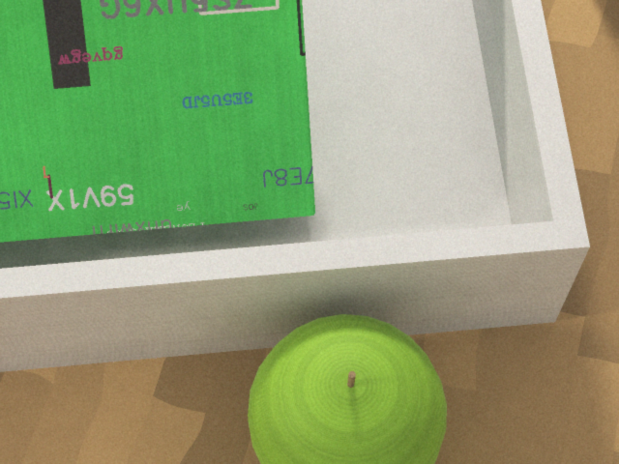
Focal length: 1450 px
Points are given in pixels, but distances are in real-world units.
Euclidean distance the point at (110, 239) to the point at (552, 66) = 7.6 inches
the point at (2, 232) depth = 21.8 inches
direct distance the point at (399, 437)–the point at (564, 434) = 3.7 inches
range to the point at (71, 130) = 21.3 inches
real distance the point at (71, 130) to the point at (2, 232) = 1.9 inches
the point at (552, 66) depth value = 22.0 inches
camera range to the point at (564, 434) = 22.6 inches
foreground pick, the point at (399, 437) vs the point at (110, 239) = the point at (399, 437)
